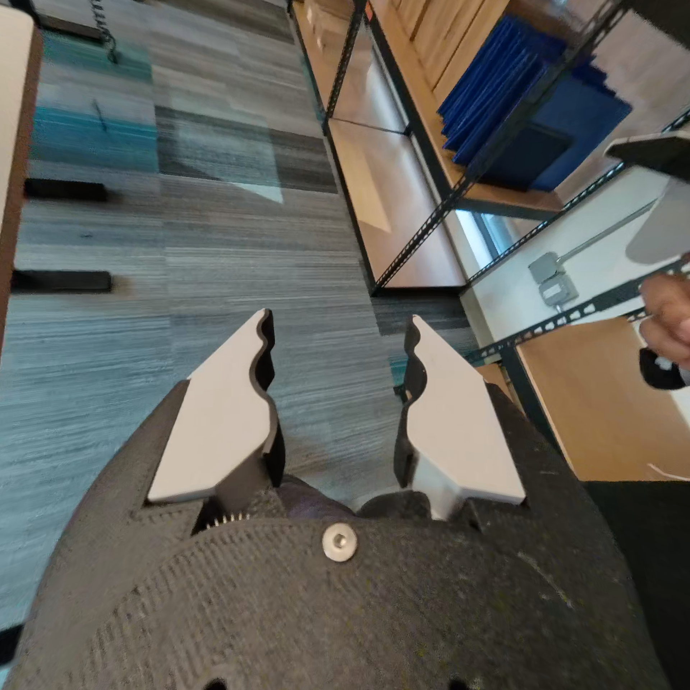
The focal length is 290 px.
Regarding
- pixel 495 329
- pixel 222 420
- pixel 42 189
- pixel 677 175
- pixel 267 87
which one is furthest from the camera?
pixel 267 87

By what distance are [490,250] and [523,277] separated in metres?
0.279

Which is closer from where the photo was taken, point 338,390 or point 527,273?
point 338,390

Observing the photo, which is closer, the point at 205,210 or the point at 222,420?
the point at 222,420

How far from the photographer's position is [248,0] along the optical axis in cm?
212.7

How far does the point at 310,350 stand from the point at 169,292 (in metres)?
0.627

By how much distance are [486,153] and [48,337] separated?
153.6 cm

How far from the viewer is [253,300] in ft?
4.292

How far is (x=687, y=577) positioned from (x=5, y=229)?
30.14 inches

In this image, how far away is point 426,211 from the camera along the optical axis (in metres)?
1.842

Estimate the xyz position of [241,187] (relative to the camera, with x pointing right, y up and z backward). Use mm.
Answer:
(-540, 826, -1514)

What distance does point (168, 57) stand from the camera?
5.417 ft

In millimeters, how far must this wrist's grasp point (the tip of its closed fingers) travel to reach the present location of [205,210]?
1540

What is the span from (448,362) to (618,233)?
1.465 m

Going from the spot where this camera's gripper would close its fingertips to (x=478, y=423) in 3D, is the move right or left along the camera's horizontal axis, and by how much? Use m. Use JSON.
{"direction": "right", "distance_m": 0.036}

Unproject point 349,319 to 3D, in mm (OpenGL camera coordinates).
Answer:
(24, 127, -1455)

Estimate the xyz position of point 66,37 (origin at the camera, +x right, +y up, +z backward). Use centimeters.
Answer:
(-140.1, 154.7, -145.7)

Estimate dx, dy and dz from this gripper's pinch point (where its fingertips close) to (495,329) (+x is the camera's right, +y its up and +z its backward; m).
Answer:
(0.828, 0.069, -1.437)

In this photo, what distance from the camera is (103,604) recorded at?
0.150 ft

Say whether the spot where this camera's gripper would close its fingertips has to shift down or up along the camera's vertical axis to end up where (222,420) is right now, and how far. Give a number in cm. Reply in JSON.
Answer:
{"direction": "down", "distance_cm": 3.5}

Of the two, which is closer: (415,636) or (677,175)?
(415,636)

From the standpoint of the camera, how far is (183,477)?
0.064 m

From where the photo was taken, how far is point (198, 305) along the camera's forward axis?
1214 mm

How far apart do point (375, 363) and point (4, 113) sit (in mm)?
1264

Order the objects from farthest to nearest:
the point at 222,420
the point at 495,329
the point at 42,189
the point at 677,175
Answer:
1. the point at 495,329
2. the point at 42,189
3. the point at 677,175
4. the point at 222,420

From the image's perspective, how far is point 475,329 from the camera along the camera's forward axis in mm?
1721

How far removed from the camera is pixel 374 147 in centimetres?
188.3
